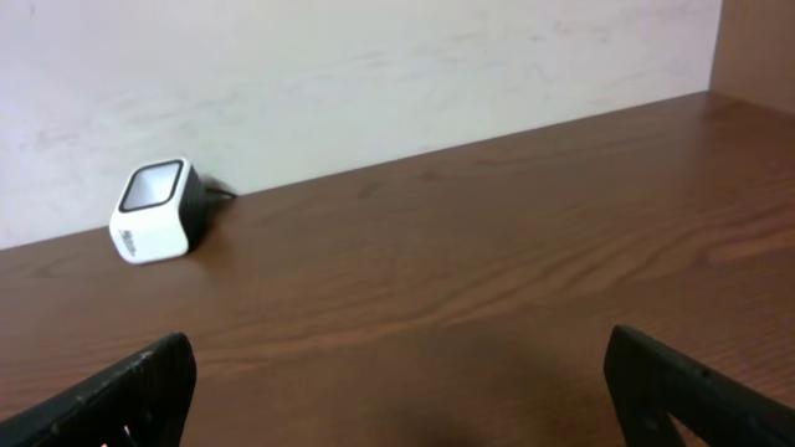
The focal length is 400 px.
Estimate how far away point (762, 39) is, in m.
0.501
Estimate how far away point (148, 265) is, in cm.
48.2
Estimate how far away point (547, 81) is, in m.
0.556
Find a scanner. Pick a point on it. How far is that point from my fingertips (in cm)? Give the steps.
Where the fingertips would meet: at (393, 369), depth ≈ 9.5 cm
Scanner: at (158, 207), depth ≈ 45.8 cm
Ahead = object depth − fingertip depth = 45.8 − 9.5 = 36.3 cm
Right of the fingertips ≈ -26.9 cm
Down from the fingertips ≈ -5.1 cm
Total distance = √(ahead² + right² + down²) = √(36.3² + (-26.9)² + (-5.1)²) = 45.5 cm
